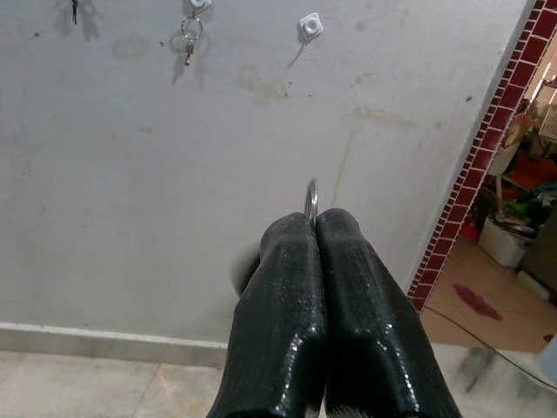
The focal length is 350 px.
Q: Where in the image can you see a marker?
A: not visible
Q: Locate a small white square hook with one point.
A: 309,24
